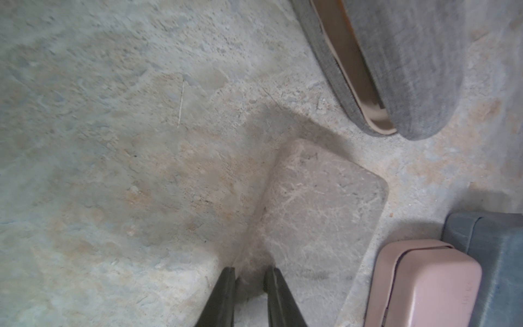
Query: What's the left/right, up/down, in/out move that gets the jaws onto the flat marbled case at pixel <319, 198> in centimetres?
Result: right 3.3 centimetres, up 3.4 centimetres, forward 1.5 centimetres
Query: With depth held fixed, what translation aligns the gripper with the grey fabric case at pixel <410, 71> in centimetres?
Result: right 6.6 centimetres, up 8.9 centimetres
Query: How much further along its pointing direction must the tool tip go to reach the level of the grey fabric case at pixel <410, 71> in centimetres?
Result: 2.4 centimetres
